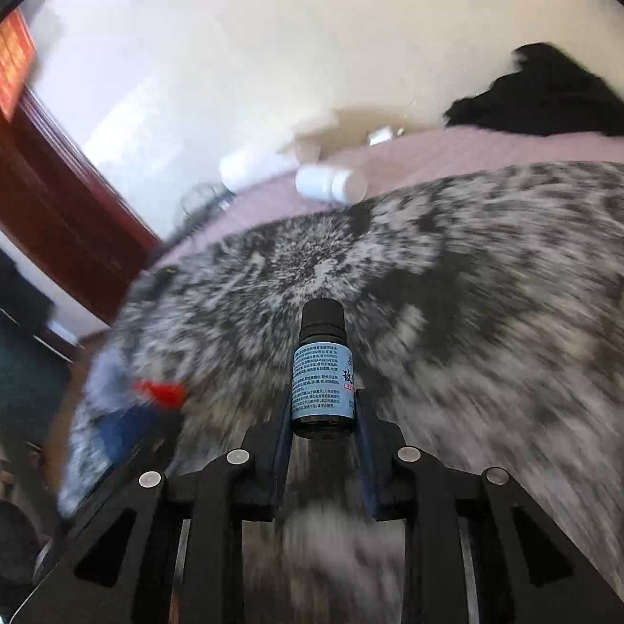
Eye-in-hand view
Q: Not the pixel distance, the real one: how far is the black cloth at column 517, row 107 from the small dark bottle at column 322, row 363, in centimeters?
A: 42 centimeters.
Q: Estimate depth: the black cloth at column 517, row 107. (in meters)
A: 0.25 meters.
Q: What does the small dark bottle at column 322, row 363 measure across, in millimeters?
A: 24 millimeters.
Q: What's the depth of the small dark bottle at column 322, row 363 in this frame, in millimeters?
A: 117 millimeters.
